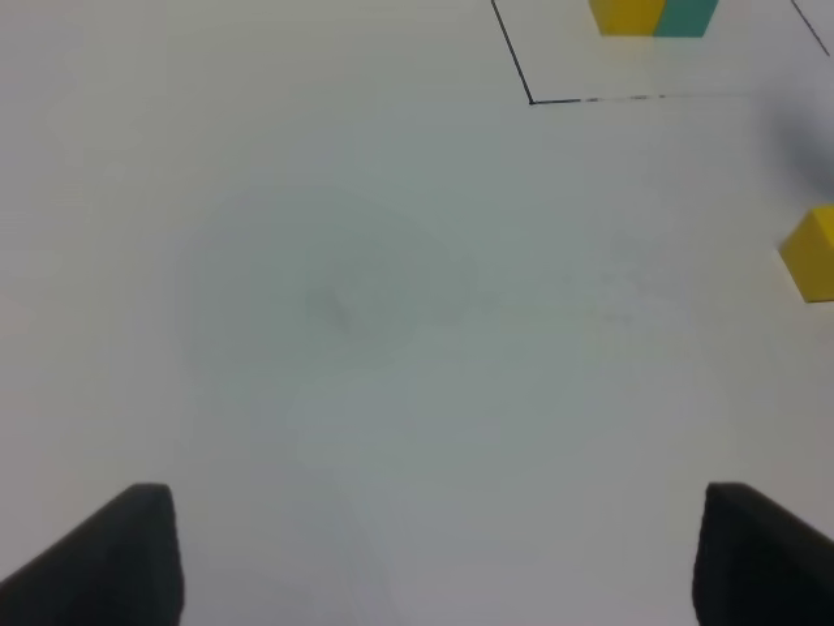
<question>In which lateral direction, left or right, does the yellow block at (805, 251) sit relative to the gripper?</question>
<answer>right</answer>
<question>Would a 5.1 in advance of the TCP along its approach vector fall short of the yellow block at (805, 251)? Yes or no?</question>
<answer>yes</answer>
